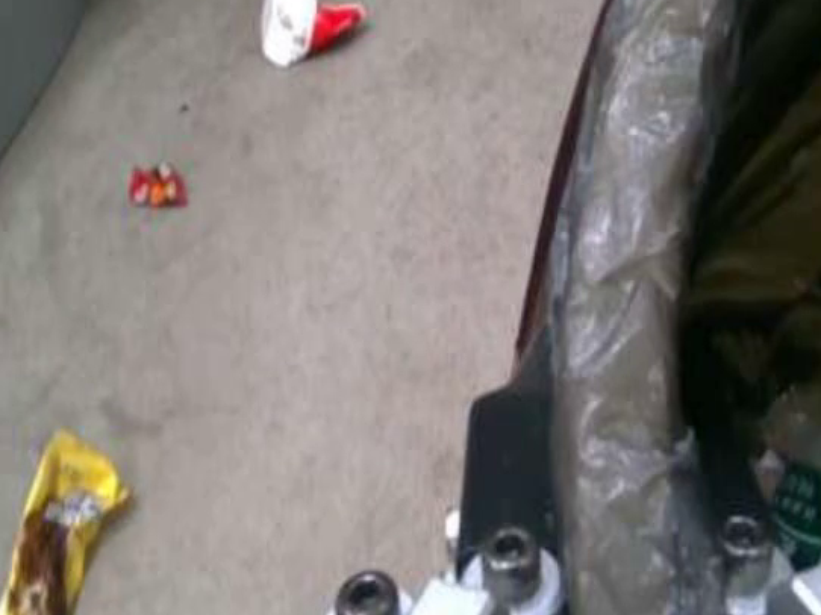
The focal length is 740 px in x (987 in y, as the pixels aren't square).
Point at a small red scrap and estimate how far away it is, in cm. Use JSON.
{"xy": [155, 187], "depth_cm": 87.6}
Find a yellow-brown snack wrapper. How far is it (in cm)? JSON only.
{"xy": [74, 494], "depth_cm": 62.5}
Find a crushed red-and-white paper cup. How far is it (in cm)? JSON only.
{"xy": [302, 28], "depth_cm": 101.2}
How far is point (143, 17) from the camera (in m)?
1.12
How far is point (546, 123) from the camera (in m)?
0.90
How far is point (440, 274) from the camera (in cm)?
77.2
